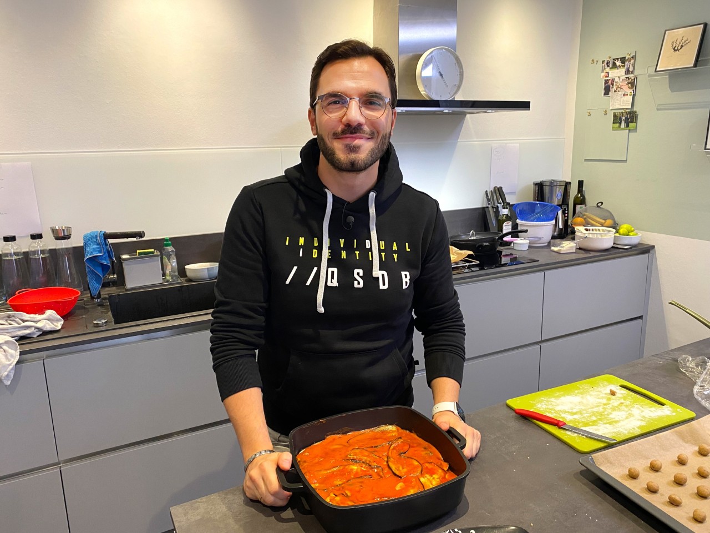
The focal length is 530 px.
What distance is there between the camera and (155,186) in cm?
231

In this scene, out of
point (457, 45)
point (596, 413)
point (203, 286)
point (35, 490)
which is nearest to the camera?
point (596, 413)

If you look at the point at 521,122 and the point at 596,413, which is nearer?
the point at 596,413

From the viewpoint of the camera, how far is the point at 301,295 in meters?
1.23

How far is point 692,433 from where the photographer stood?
1068mm

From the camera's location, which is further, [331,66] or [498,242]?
[498,242]

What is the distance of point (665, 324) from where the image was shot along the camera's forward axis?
116 inches

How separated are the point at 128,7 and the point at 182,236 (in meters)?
0.96

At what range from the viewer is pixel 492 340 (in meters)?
2.56

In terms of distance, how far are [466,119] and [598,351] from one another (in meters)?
1.51

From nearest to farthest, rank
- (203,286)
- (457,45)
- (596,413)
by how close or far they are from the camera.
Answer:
1. (596,413)
2. (203,286)
3. (457,45)

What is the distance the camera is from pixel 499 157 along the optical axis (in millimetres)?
3195

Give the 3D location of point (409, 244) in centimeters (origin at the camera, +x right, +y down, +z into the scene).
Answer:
(14, -6, 131)

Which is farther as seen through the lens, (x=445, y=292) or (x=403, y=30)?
(x=403, y=30)

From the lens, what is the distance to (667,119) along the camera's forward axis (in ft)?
9.08

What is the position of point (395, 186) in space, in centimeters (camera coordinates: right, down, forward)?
(10, -20, 133)

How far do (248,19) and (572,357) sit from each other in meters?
2.35

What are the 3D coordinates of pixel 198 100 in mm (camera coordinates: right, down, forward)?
(-695, -734, 2334)

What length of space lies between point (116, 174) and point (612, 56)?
2.73 metres

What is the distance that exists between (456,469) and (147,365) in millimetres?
1313

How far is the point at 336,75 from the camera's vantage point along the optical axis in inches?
47.6

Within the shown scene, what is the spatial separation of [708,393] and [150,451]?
1.75 metres

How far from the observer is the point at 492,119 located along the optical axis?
312cm
